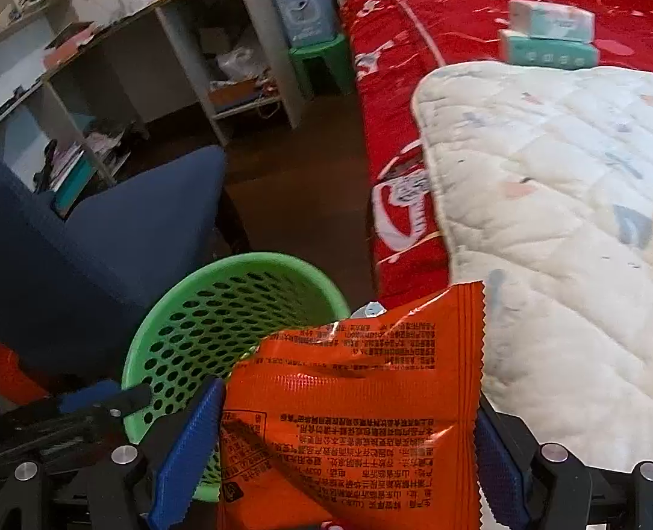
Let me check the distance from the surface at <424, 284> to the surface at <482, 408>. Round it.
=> roughly 24 centimeters
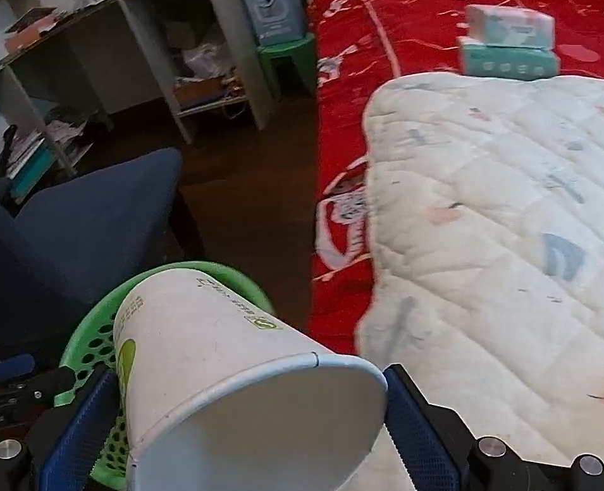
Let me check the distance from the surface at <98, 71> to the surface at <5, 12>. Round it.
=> roughly 73 centimeters
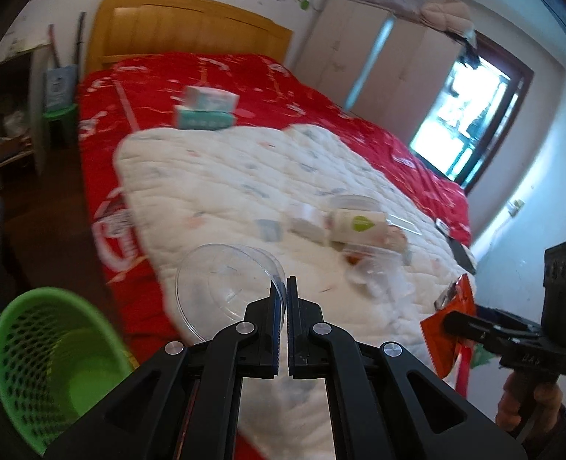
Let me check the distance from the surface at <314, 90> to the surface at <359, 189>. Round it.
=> roughly 133 centimeters
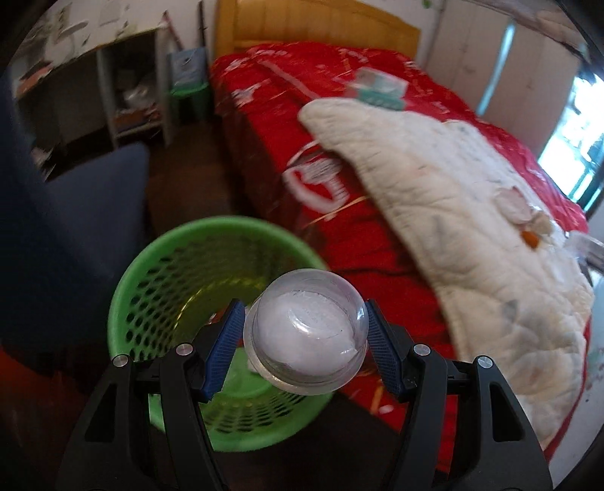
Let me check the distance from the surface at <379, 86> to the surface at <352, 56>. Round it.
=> roughly 101 centimeters
